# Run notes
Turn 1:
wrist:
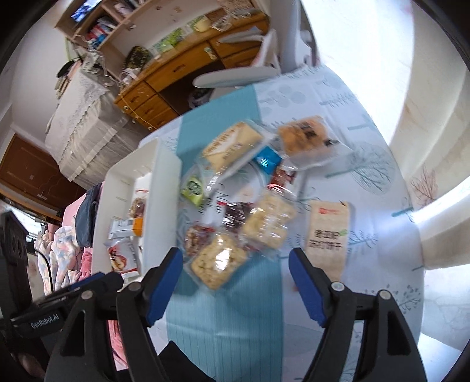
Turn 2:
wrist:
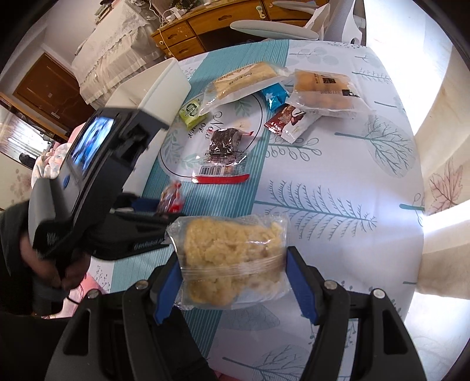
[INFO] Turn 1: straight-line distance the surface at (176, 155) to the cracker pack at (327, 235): 0.378 m
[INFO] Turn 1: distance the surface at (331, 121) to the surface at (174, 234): 0.369 m
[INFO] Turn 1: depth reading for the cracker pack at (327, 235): 0.214 m
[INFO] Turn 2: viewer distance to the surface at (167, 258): 0.232 m
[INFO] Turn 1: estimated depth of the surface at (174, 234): 0.331 m
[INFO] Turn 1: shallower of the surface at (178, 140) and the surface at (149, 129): the surface at (178, 140)
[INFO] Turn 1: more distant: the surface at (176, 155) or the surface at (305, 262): the surface at (176, 155)
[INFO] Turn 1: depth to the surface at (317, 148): 0.217 m
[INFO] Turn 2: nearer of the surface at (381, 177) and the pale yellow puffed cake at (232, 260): the pale yellow puffed cake at (232, 260)
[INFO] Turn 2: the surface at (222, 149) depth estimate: 0.232 m
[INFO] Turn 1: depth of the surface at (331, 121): 0.277 m
